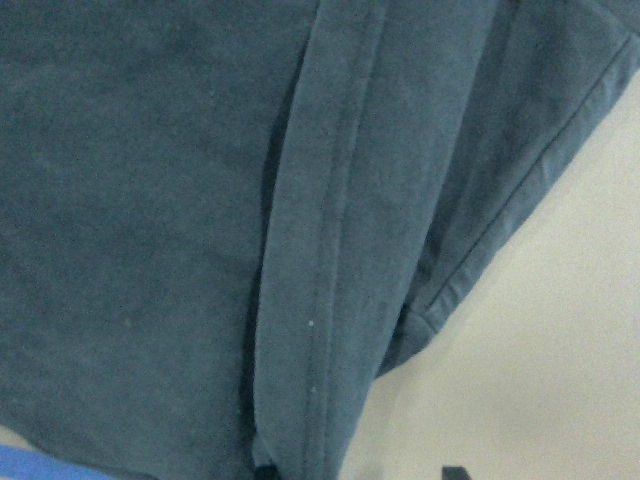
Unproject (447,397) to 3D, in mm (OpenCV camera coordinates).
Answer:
(48, 60, 176)

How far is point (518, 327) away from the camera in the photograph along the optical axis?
18.0 centimetres

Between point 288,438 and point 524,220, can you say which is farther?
point 524,220

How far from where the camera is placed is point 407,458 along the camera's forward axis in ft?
0.57

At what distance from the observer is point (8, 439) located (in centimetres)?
14.3

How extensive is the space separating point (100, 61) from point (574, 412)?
0.21 meters

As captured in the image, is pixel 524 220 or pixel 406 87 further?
pixel 524 220

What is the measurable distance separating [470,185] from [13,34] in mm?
147

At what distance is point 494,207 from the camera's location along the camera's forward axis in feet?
0.53

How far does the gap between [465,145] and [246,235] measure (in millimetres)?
83

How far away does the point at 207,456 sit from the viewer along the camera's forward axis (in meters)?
0.14

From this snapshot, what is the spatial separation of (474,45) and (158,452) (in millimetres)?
165

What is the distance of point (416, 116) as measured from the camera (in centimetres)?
14.4

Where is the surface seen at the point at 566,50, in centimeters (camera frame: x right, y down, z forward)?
(8.6, -6.6, 16.3)

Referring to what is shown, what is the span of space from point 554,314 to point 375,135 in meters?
0.11

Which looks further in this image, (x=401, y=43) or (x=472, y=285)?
(x=472, y=285)

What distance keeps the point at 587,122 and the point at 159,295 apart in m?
0.16

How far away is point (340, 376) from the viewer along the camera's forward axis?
13.9 cm

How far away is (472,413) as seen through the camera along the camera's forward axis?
0.18m

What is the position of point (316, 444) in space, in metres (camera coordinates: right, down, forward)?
(-0.001, 0.062, 0.139)

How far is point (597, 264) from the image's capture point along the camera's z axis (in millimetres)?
185
